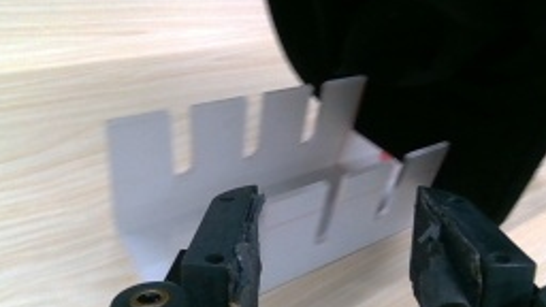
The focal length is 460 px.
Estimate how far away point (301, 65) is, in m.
0.27
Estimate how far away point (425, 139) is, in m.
0.24
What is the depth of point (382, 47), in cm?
22.0
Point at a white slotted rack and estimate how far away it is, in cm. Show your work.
Pixel: (220, 175)
Edges: (113, 217), (443, 161)
Size in pixels = √((443 - 113)² + (217 - 161)²) = 335 px
True size ≈ 16.4 cm
Depth = focal length × true size / size in pixels = 460 × 16.4 / 335 = 22.5 cm
